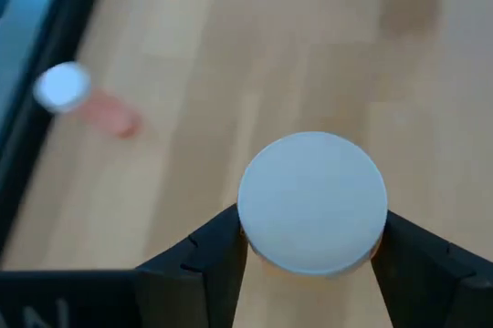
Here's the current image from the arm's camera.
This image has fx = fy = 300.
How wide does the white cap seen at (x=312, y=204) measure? ~44 mm
